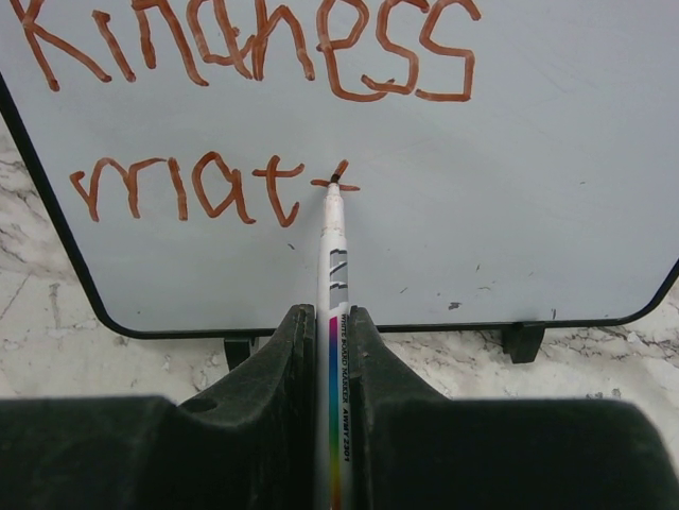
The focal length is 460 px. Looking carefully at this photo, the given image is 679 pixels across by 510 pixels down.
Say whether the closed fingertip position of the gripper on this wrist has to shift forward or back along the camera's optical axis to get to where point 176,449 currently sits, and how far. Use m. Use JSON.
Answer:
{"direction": "back", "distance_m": 0.117}

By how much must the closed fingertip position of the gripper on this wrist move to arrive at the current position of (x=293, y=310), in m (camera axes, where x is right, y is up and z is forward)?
(-0.012, 0.004, -0.013)

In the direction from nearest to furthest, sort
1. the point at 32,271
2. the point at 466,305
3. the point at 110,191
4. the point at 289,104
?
the point at 289,104
the point at 110,191
the point at 466,305
the point at 32,271

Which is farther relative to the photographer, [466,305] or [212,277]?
[466,305]

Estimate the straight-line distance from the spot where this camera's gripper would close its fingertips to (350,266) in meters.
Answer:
0.07

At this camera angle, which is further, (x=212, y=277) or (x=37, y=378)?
(x=37, y=378)

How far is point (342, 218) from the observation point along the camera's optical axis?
172 millimetres

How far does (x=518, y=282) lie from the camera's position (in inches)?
9.11

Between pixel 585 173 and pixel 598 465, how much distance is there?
0.19 m

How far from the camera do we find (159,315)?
0.768 ft

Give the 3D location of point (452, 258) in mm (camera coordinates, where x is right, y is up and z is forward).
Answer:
(54, -2, 220)

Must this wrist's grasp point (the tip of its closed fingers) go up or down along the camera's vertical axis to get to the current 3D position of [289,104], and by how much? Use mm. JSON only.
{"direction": "up", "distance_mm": 75}

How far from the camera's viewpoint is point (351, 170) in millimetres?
186

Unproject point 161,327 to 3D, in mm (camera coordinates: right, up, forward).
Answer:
(-92, -38, 240)

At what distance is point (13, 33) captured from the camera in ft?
0.49

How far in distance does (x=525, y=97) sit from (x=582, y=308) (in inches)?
5.28

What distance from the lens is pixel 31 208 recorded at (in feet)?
0.91

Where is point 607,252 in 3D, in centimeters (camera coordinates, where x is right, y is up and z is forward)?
(13.2, 0.1, 22.1)

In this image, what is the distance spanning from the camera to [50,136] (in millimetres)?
172

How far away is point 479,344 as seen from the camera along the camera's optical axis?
27.7 centimetres

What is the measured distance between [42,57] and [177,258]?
92 mm

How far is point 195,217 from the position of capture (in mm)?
198

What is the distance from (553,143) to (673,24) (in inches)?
2.06

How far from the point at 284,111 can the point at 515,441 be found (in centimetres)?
15.5

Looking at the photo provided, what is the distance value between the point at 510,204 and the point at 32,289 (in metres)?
0.27

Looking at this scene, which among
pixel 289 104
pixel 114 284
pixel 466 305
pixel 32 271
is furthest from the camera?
pixel 32 271
